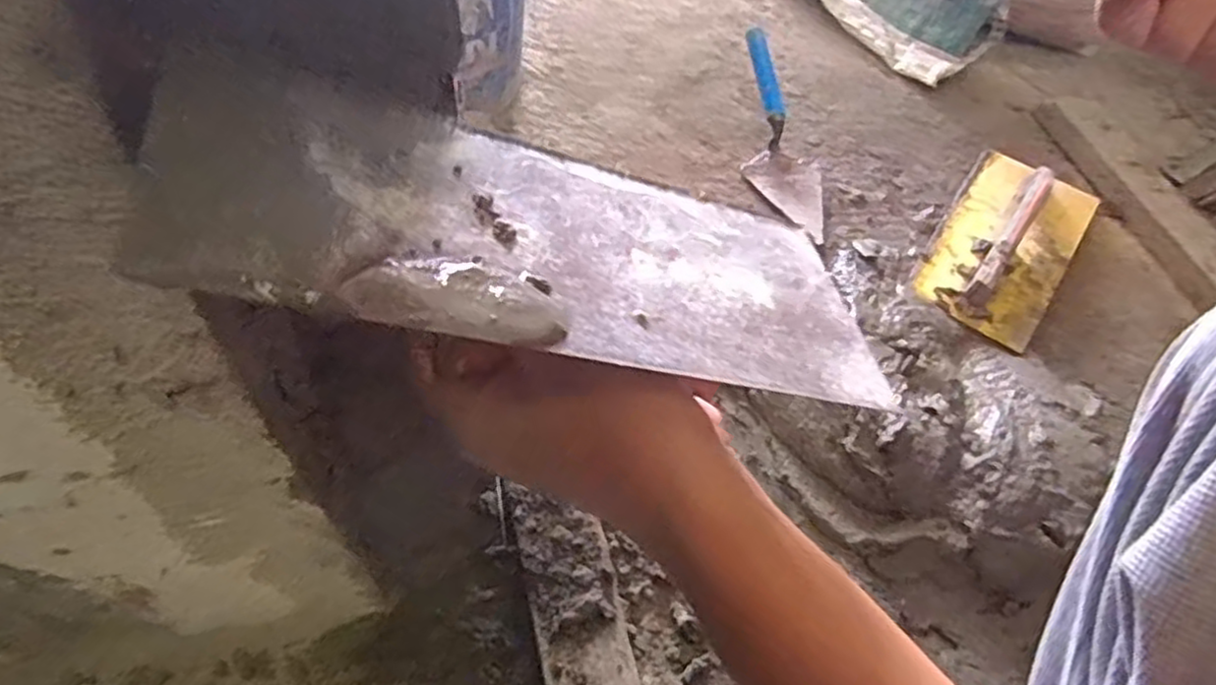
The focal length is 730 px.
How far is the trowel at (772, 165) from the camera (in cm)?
96.0
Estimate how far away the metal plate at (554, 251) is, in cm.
22.6
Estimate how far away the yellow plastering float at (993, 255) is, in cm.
89.2
